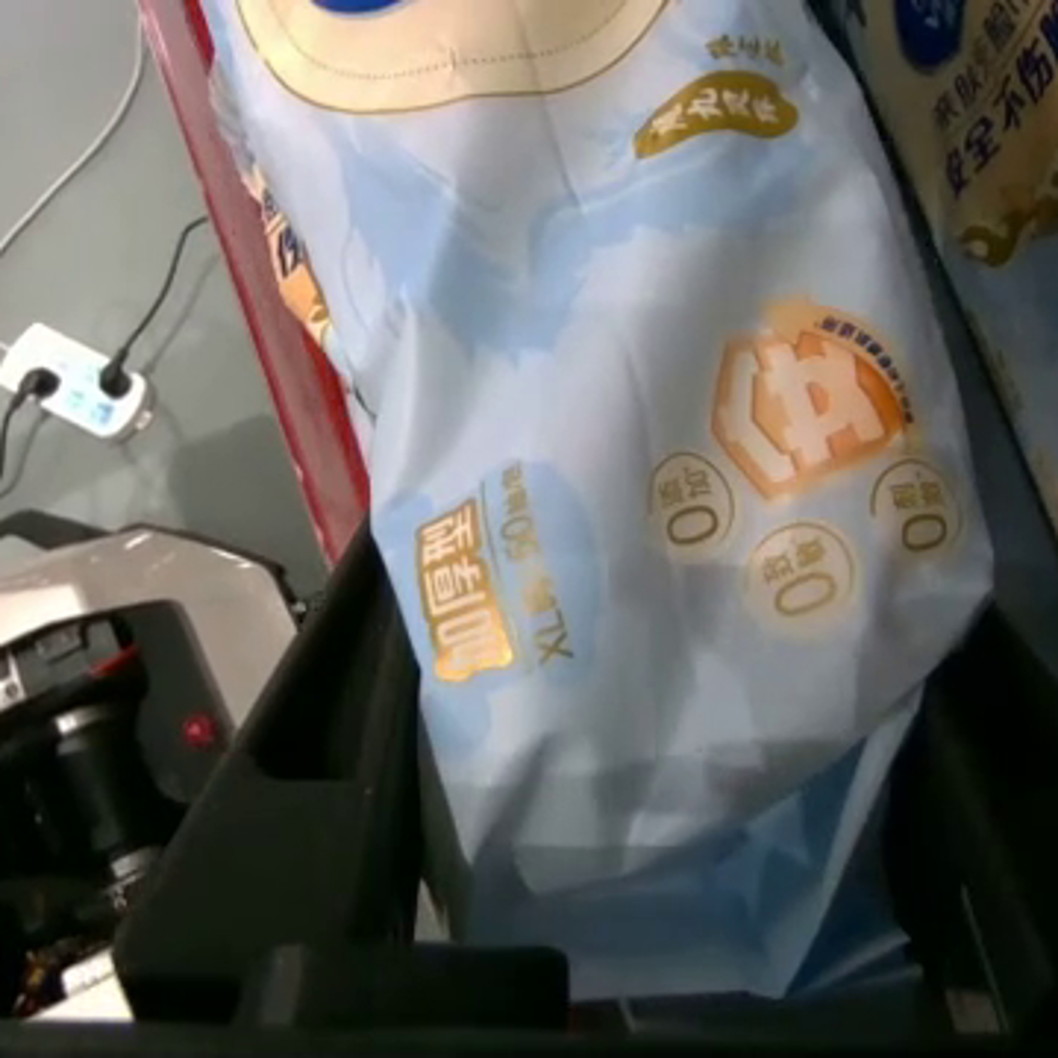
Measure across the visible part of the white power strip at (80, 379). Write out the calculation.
Physical span ~ 8.9 cm
Opposite edges: (62, 416), (96, 350)
Apparent span = sqrt((96 - 62)**2 + (416 - 350)**2) = 74 px
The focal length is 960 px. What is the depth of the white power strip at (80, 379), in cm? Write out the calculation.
Depth = focal length * physical span / apparent span = 960 * 8.9 / 74 = 115.5 cm
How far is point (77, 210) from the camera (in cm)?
122.2
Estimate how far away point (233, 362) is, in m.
1.165
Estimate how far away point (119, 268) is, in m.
1.199
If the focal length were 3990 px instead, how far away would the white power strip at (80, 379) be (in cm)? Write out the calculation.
Depth = focal length * physical span / apparent span = 3990 * 8.9 / 74 = 479.9 cm
